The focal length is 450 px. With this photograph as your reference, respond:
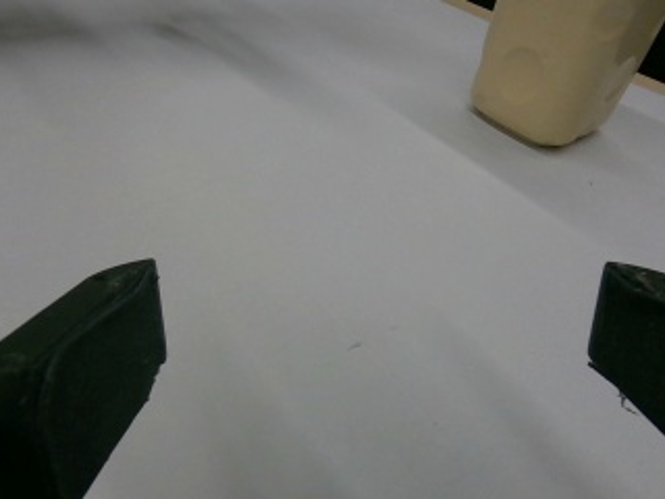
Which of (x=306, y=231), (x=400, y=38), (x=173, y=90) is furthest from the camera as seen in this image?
(x=400, y=38)

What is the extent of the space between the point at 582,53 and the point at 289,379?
0.239m

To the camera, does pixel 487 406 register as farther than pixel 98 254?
No

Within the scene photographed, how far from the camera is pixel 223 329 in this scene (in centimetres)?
18.2

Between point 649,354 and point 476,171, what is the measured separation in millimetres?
212

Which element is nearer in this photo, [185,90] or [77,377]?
[77,377]

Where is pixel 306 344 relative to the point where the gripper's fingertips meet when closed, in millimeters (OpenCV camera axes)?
(-20, 31, 68)

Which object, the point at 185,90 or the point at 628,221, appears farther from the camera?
the point at 185,90

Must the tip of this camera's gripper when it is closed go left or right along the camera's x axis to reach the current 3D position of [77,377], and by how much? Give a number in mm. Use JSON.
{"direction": "left", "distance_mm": 45}

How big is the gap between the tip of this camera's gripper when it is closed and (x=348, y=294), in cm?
8.9

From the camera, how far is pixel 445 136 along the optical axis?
304mm

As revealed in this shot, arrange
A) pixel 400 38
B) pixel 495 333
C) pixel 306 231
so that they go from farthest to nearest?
pixel 400 38 → pixel 306 231 → pixel 495 333

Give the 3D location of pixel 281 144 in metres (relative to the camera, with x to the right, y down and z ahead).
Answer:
(-0.032, -0.065, 0.281)

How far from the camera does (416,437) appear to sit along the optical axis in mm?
156

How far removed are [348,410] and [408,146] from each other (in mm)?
184

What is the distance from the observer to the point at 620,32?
0.245 m

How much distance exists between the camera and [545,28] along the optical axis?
25.7cm

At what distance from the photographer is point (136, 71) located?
33.7 cm

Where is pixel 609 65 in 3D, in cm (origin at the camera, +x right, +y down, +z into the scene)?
(16.3, -10.8, 26.1)

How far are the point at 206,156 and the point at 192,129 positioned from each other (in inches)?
1.27

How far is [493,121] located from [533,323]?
0.590 feet

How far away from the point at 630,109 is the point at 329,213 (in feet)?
0.934

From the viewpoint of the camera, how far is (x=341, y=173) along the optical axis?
0.264m

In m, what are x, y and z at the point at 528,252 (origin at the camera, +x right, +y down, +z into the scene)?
(0.100, 0.002, 0.228)

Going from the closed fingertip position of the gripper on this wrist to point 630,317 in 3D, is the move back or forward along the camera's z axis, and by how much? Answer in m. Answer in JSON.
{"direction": "back", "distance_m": 0.032}

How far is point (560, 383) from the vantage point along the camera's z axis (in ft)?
0.576

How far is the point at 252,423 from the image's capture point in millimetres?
156
